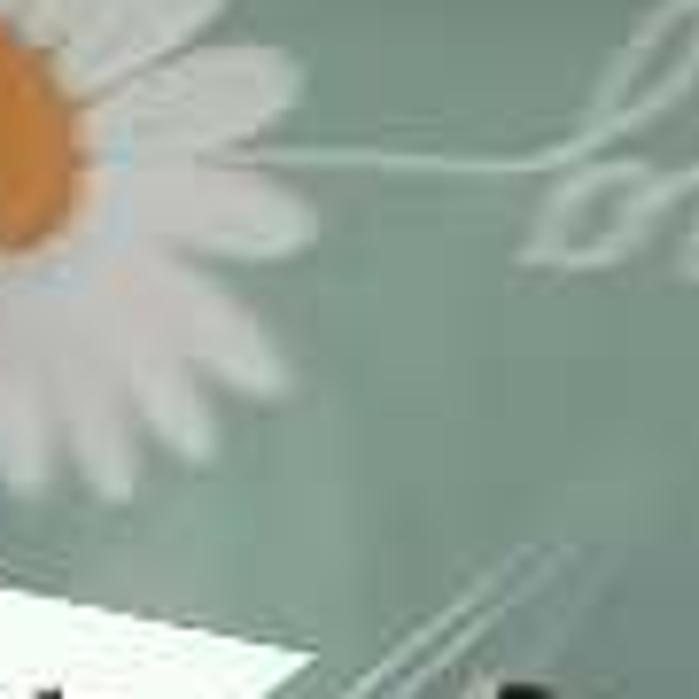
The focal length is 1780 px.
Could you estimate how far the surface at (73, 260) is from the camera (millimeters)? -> around 291 mm
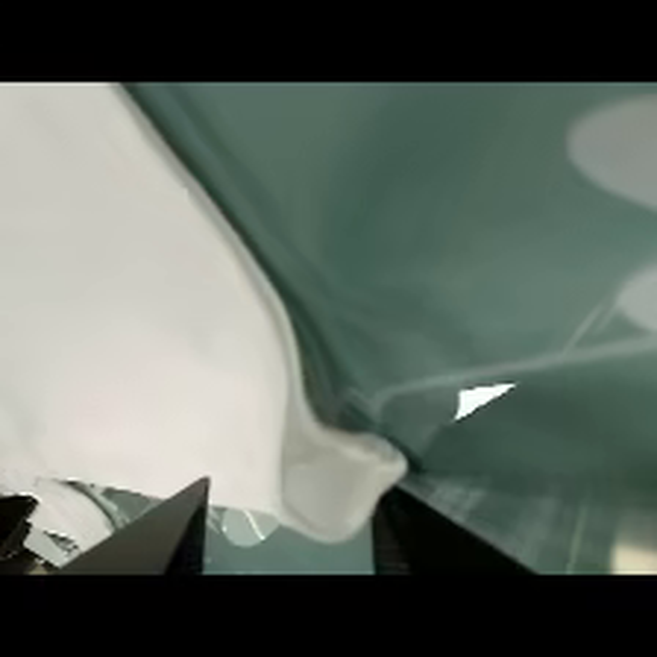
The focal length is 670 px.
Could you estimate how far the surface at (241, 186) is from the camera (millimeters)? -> around 144 mm
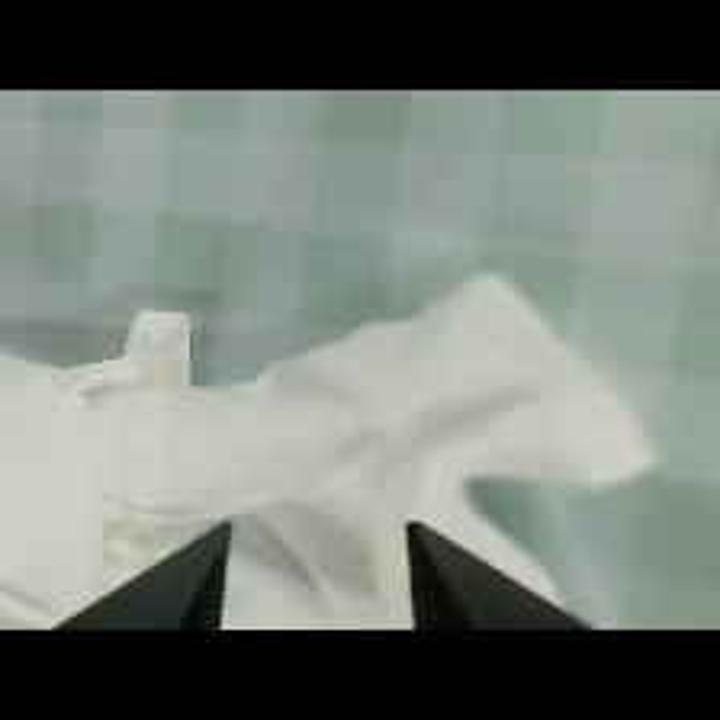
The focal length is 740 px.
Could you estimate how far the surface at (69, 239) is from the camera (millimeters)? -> around 391 mm
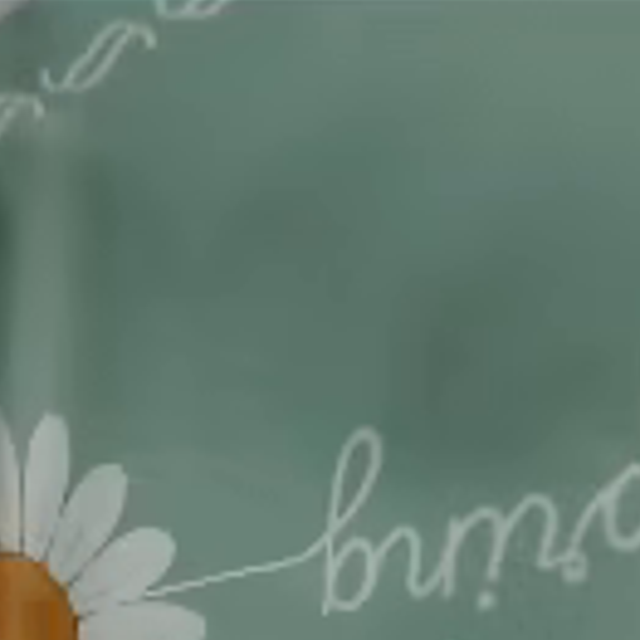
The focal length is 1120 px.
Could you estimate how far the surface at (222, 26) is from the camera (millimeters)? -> around 243 mm
